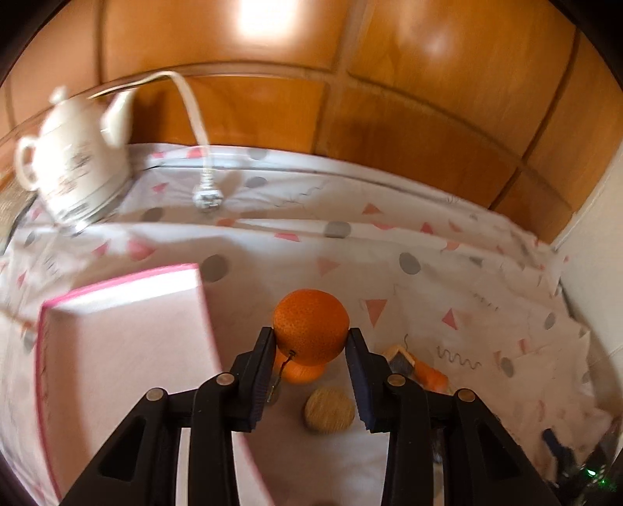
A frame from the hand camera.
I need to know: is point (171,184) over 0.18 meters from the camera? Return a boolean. true
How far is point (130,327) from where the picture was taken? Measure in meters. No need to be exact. ~0.16 meters
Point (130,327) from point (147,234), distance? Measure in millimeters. ~99 millimeters
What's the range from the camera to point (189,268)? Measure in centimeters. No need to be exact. ~18 centimeters
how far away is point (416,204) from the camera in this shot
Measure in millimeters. ~328 millimeters
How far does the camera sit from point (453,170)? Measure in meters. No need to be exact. ~0.33 meters
